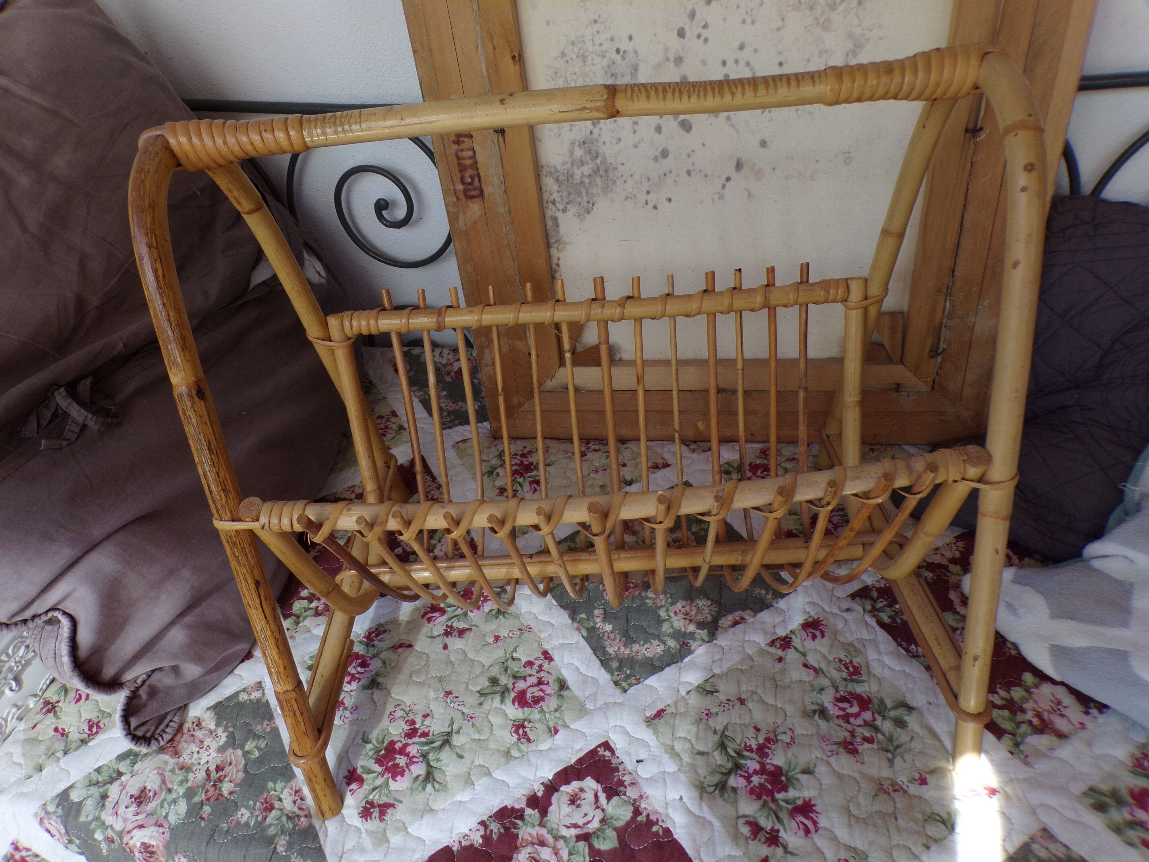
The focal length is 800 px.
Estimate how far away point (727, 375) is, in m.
0.821
